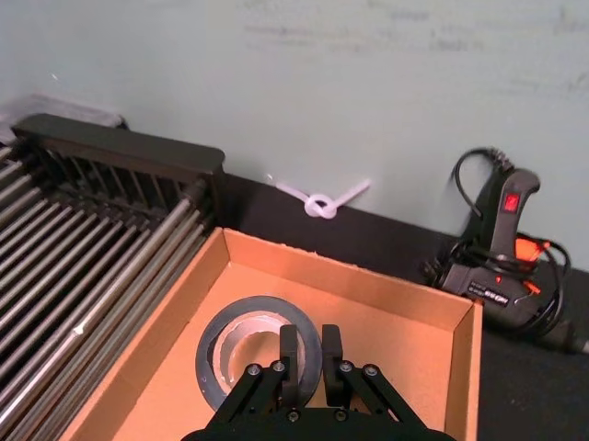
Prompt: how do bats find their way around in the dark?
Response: many of them make high-pitched sounds and listen for the echoes.

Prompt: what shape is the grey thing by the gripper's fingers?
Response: a round ring

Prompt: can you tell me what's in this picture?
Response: a robot gripper is over an open cardboard box with a roll of grey tape in it, with metal rods on the left, a knotted pale strip behind and a black corded tool on the right.

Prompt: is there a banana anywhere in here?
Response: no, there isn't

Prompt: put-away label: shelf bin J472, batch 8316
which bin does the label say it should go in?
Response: bin J472

Prompt: Could you estimate how far the brown box located at (386, 312) is from the camera? Answer in a sentence.
Response: The range from the camera to the brown box located at (386, 312) is 27.8 centimeters.

Prompt: Tell me the distance from the viewpoint to the spot at pixel (199, 19). Answer in a sentence.
Response: From the viewpoint of this photo, the spot at pixel (199, 19) is 29.4 centimeters away.

